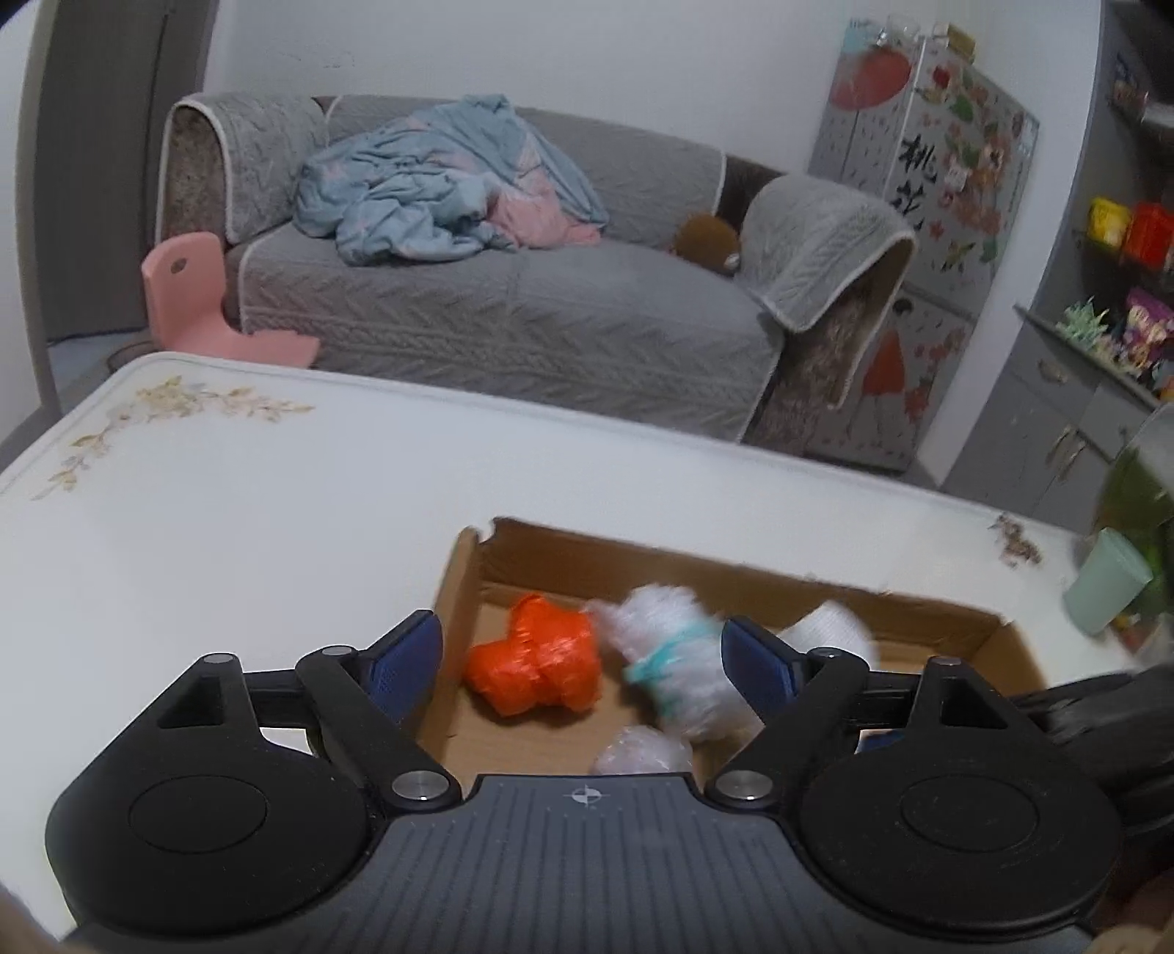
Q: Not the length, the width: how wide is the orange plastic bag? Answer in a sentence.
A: From the image, the width of the orange plastic bag is estimated at 0.051 m.
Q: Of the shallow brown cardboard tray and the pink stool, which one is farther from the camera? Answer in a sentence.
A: Of the pink stool and the shallow brown cardboard tray, the one with the larger depth is the pink stool.
